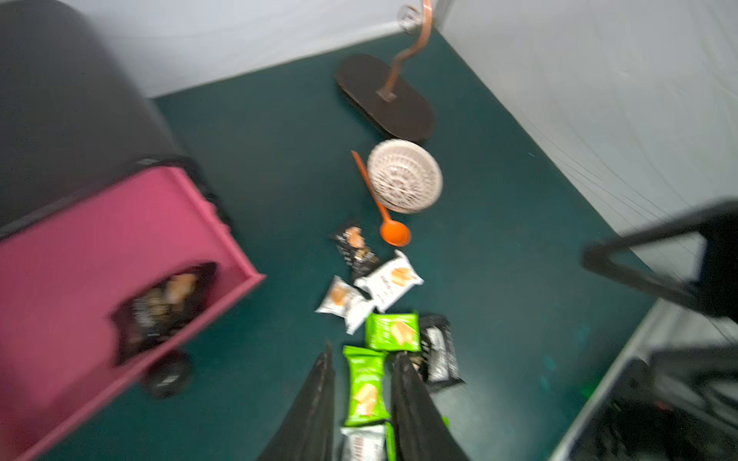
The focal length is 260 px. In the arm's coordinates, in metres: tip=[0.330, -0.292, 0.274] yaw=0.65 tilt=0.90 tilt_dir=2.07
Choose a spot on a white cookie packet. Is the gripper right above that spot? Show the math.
White cookie packet: pixel (393, 279)
Spot straight below the gripper: (326, 354)
Offset right in the picture ≈ 0.088 m
Offset up in the picture ≈ 0.090 m
Picture right, in the arm's axes = (cos(yaw), sin(yaw)) = (cos(0.65), sin(0.65)) = (0.796, 0.605)
Picture up, in the arm's axes = (-sin(yaw), cos(yaw)) = (-0.605, 0.796)
Move = offset right × picture right + offset up × picture up = 0.088 × (0.796, 0.605) + 0.090 × (-0.605, 0.796) = (0.016, 0.125) m
Target = tip + move = (0.330, -0.292) + (0.016, 0.125) = (0.346, -0.167) m
Length of the move = √(0.016² + 0.125²) = 0.126 m
Lined up (within 0.02 m)? 0.126 ≥ 0.02, so no
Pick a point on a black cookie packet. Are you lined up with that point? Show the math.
Black cookie packet: pixel (359, 256)
Spot straight below the gripper: (326, 354)
Offset right in the picture ≈ 0.040 m
Offset up in the picture ≈ 0.120 m
Picture right, in the arm's axes = (cos(yaw), sin(yaw)) = (cos(0.65), sin(0.65)) = (0.796, 0.605)
Picture up, in the arm's axes = (-sin(yaw), cos(yaw)) = (-0.605, 0.796)
Move = offset right × picture right + offset up × picture up = 0.040 × (0.796, 0.605) + 0.120 × (-0.605, 0.796) = (-0.041, 0.120) m
Target = tip + move = (0.330, -0.292) + (-0.041, 0.120) = (0.289, -0.172) m
Length of the move = √((-0.041)² + 0.120²) = 0.127 m
Lined up (within 0.02 m)? 0.127 ≥ 0.02, so no
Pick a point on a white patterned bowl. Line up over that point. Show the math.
White patterned bowl: pixel (406, 176)
Spot straight below the gripper: (326, 354)
Offset right in the picture ≈ 0.109 m
Offset up in the picture ≈ 0.242 m
Picture right, in the arm's axes = (cos(yaw), sin(yaw)) = (cos(0.65), sin(0.65)) = (0.796, 0.605)
Picture up, in the arm's axes = (-sin(yaw), cos(yaw)) = (-0.605, 0.796)
Move = offset right × picture right + offset up × picture up = 0.109 × (0.796, 0.605) + 0.242 × (-0.605, 0.796) = (-0.060, 0.259) m
Target = tip + move = (0.330, -0.292) + (-0.060, 0.259) = (0.270, -0.033) m
Length of the move = √((-0.060)² + 0.259²) = 0.266 m
Lined up to begin with (within 0.02 m)? 0.266 ≥ 0.02, so no
